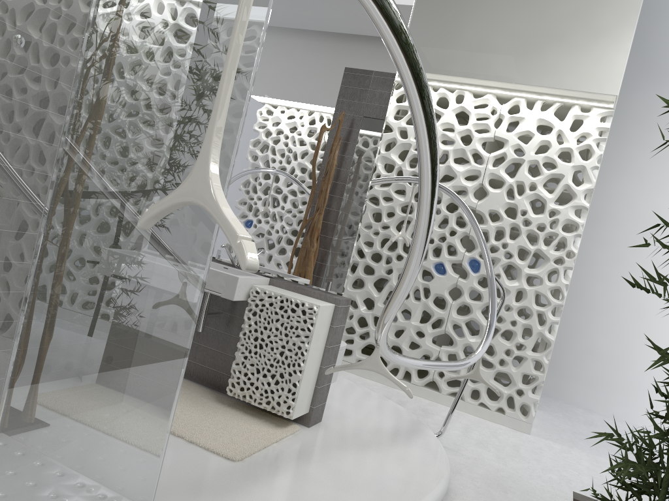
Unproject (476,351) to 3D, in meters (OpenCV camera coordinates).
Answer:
(0.94, 0.67, 3.83)

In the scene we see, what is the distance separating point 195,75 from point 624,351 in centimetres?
687

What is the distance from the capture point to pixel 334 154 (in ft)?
12.7

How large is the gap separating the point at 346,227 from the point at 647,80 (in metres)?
5.54

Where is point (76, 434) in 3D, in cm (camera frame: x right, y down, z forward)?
(-81, 58, 182)

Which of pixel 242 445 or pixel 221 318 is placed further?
pixel 221 318

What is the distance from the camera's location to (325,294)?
3.71 m

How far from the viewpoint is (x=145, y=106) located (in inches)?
69.3

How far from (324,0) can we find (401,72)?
9.79ft

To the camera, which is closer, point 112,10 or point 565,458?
point 112,10

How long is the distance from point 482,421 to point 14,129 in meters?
4.88

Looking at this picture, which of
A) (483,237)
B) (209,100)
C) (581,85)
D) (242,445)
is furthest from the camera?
(581,85)

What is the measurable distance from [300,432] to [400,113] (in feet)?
13.0

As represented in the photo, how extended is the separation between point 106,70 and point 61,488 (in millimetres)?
1286

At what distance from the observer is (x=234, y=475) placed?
2.79 metres

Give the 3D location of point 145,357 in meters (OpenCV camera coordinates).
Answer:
(-0.67, 0.38, 2.04)

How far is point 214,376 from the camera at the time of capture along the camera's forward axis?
156 inches

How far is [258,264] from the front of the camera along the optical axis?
0.81 m

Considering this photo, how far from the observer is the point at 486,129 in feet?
19.5

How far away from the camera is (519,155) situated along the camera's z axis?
7793mm

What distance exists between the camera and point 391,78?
3761 mm

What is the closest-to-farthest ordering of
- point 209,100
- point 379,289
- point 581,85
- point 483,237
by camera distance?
point 209,100 < point 483,237 < point 581,85 < point 379,289

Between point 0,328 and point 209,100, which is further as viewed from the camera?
point 209,100
